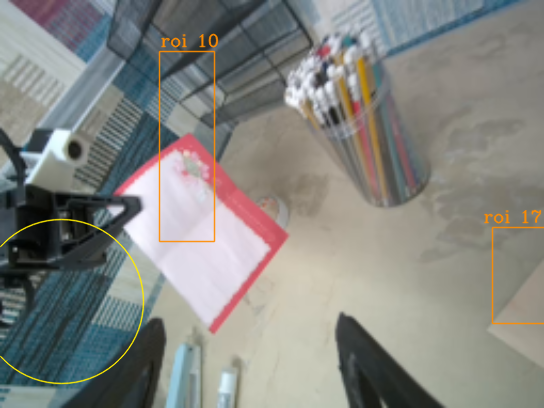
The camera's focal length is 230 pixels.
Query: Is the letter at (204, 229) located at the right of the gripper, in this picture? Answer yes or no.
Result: No.
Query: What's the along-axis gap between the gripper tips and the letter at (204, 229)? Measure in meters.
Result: 0.153 meters.
